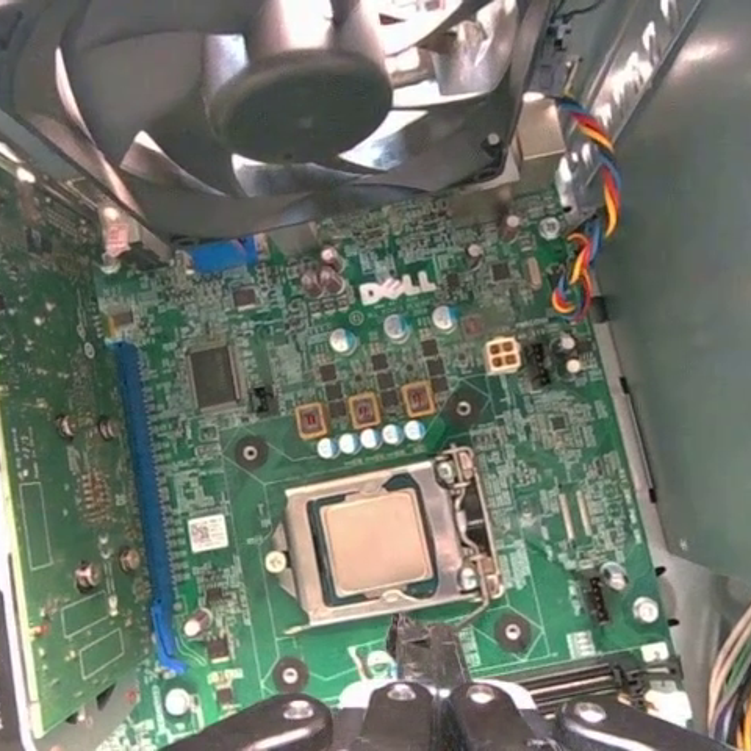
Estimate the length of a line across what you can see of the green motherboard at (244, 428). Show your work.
Physical size ≈ 18.1 cm
Endpoints: (0, 458), (607, 384)
Size in the image = √((607 - 0)² + (458 - 384)²) = 611 px
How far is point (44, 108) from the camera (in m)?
0.106
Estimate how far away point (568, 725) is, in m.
0.096
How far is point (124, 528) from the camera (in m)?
0.191
